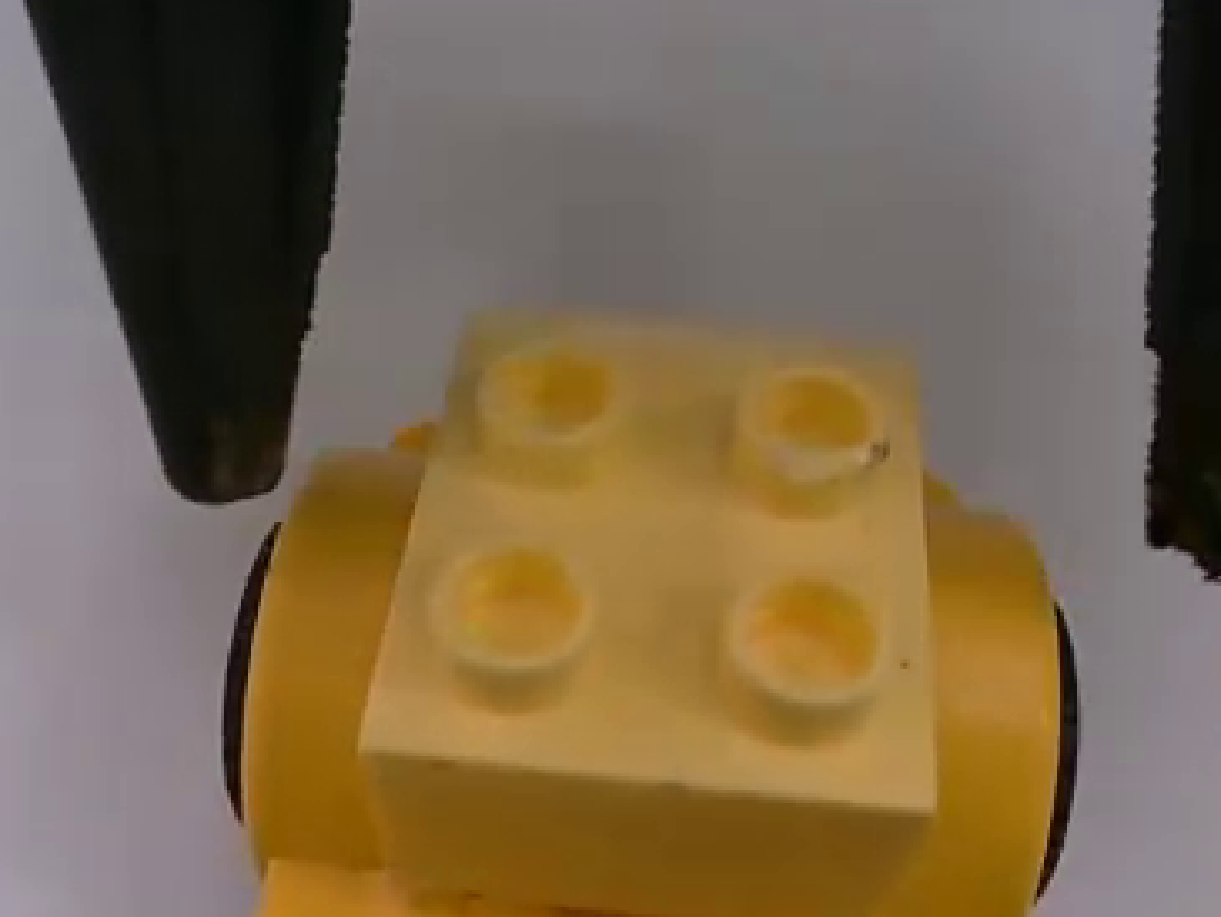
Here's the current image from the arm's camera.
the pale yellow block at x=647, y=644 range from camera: 7.8 centimetres
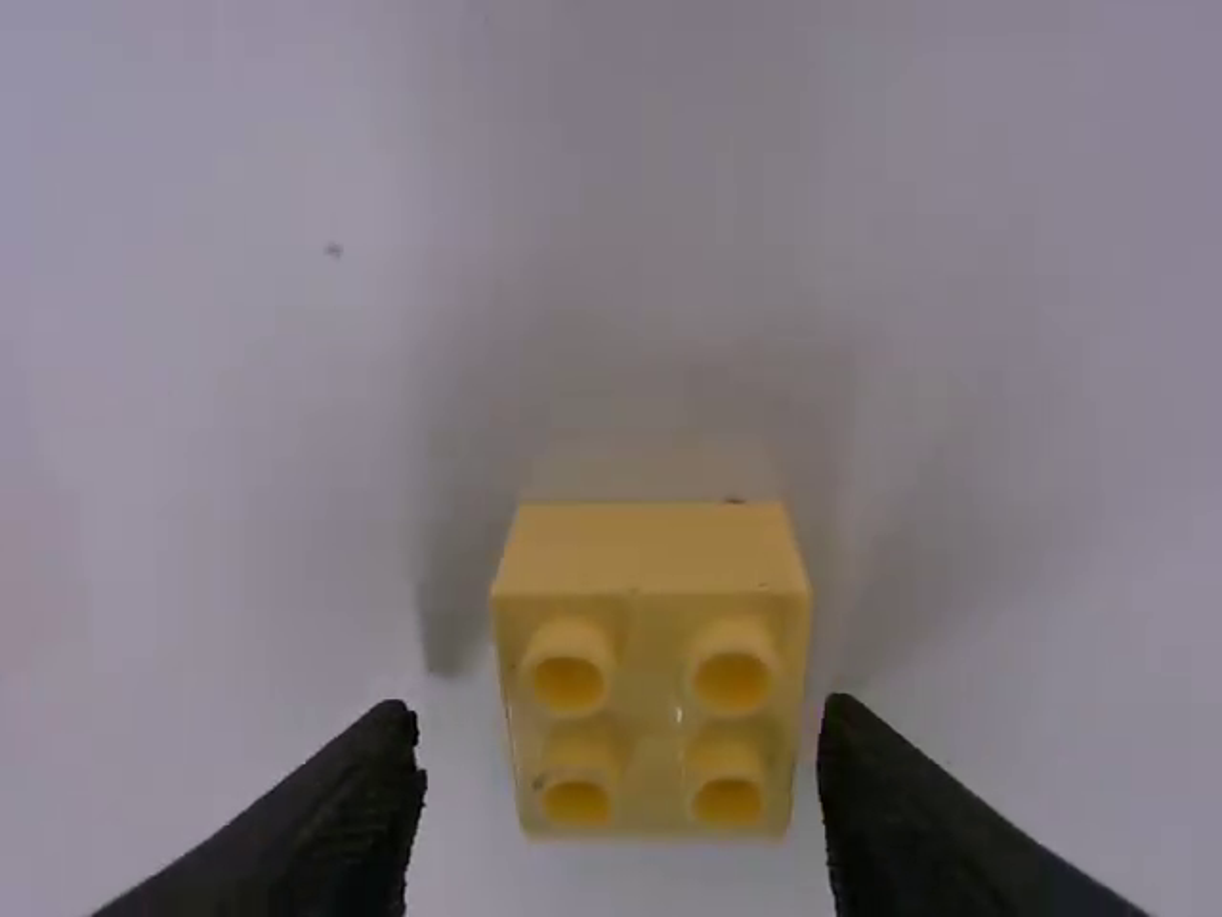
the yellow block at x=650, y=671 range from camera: 7.5 centimetres
